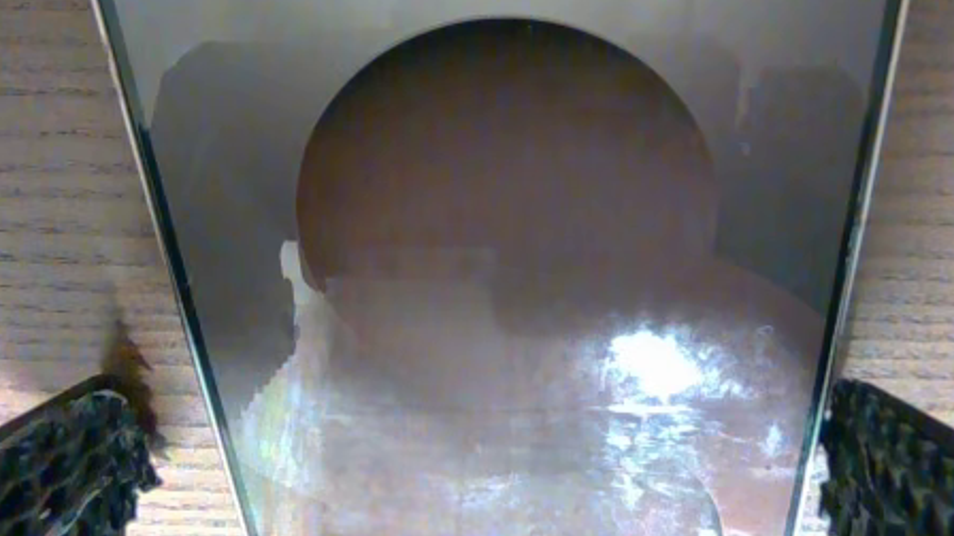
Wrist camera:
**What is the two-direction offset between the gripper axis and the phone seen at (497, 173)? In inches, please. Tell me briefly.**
0.0 inches right and 1.5 inches up.

